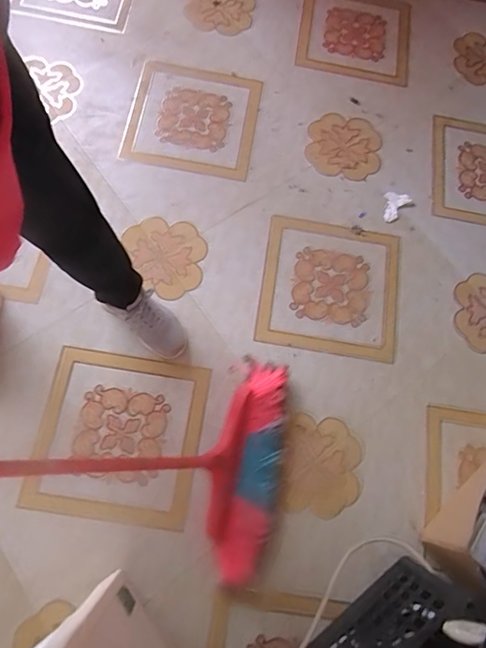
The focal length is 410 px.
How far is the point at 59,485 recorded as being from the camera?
866 mm

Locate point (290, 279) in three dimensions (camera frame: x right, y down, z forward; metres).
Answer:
(0.118, -0.109, 1.017)

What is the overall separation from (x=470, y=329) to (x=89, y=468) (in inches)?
35.17

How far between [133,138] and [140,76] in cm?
19.4

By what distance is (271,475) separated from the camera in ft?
2.83

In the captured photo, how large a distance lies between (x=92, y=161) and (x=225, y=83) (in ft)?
1.42

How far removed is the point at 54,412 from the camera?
91.1 centimetres

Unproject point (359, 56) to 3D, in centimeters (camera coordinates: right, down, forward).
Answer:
(33.1, -76.0, 115.7)

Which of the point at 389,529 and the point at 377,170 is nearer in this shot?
the point at 389,529

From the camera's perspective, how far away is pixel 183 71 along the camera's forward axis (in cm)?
114.6

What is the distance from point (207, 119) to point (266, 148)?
18.4cm

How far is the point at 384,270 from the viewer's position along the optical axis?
3.419ft

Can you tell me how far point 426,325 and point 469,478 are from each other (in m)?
0.35

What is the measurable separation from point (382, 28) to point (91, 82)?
81.6 centimetres

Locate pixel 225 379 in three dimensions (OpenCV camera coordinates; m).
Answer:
(-0.038, 0.125, 0.934)

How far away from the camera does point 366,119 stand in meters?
1.11

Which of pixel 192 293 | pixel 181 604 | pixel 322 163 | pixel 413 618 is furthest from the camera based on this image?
pixel 322 163

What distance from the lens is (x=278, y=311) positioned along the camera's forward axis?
3.279 ft

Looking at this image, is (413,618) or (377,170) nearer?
(413,618)

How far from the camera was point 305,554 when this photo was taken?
87.6 centimetres

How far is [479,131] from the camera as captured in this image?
1.11m

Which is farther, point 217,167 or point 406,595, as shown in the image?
point 217,167

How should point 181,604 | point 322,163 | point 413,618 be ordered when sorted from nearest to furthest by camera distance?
point 413,618 < point 181,604 < point 322,163
